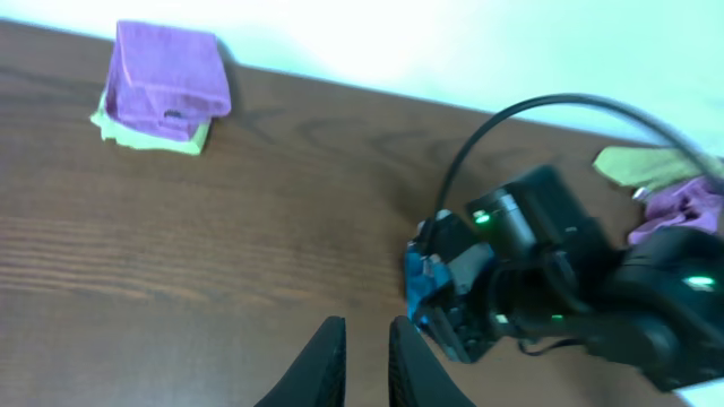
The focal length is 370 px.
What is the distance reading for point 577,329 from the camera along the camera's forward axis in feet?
0.753

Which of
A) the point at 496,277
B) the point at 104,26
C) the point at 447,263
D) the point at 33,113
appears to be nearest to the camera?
the point at 496,277

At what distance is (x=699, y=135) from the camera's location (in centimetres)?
76.2

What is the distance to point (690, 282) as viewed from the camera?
18.8 centimetres

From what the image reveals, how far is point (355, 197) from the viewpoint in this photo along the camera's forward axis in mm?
527

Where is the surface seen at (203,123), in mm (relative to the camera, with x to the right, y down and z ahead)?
(-209, -104, 473)

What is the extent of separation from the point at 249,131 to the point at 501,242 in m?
0.389

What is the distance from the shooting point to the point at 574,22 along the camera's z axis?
1.737ft

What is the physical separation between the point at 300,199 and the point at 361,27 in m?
0.262

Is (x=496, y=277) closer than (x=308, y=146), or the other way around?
(x=496, y=277)

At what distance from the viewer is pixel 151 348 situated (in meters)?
0.387

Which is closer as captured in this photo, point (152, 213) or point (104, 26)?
point (152, 213)

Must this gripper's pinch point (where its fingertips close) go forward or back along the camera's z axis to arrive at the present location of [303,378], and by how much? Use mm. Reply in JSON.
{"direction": "back", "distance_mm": 33}

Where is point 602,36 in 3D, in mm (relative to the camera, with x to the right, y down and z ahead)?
(361, -254, 551)

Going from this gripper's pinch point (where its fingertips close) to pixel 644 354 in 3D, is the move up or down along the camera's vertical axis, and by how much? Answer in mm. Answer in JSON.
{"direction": "down", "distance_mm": 48}

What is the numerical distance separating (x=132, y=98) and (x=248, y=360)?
1.059 ft

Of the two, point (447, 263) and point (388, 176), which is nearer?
point (447, 263)

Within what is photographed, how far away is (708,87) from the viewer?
0.649 metres

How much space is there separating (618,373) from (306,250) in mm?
489

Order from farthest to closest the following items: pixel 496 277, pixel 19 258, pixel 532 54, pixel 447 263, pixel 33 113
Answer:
pixel 532 54 > pixel 33 113 > pixel 19 258 > pixel 447 263 > pixel 496 277

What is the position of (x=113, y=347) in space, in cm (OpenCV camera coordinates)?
(-26.1, 15.0, 37.8)

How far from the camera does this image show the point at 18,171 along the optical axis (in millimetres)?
418

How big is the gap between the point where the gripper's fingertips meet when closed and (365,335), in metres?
0.382

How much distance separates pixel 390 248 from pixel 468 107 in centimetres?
31.7

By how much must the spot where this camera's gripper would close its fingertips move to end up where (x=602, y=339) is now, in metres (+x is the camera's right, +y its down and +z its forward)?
(0.141, 0.046, 0.119)

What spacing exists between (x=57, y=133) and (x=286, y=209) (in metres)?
0.293

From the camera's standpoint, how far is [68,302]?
383 millimetres
